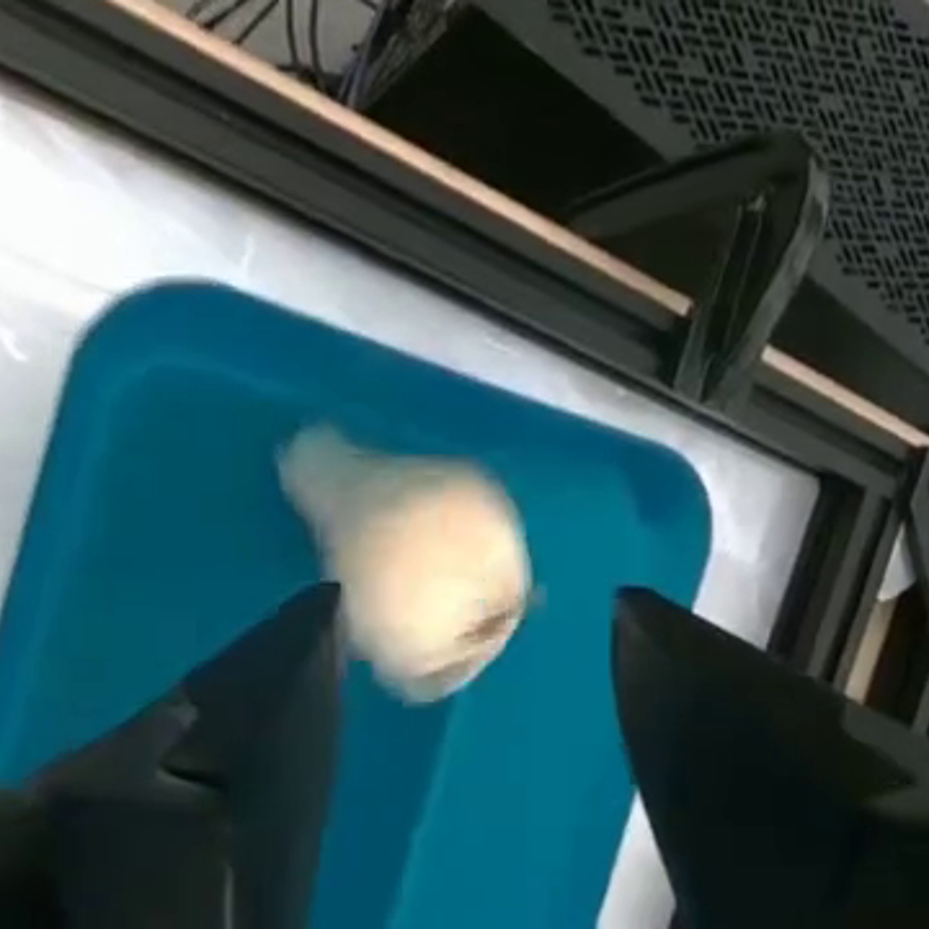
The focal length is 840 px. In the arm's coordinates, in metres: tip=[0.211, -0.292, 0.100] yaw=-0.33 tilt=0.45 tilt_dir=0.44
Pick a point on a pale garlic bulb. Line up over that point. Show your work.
Pale garlic bulb: pixel (409, 581)
Where the gripper would land: (310, 523)
Gap right in the image: about 0.011 m
Gap up in the image: about -0.008 m
Image right, in the arm's axes = (cos(yaw), sin(yaw)) = (cos(-0.33), sin(-0.33)) = (0.946, -0.324)
Image up, in the arm's axes = (-sin(yaw), cos(yaw)) = (0.324, 0.946)
Move = gap right * image right + gap up * image up = 0.011 * (0.946, -0.324) + (-0.008) * (0.324, 0.946) = (0.008, -0.011) m
New position = tip + move = (0.211, -0.292) + (0.008, -0.011) = (0.219, -0.303) m
Distance to move = sqrt(0.008^2 + (-0.011)^2) = 0.014 m
Lined up already (within 0.02 m)? 0.014 < 0.02, so yes
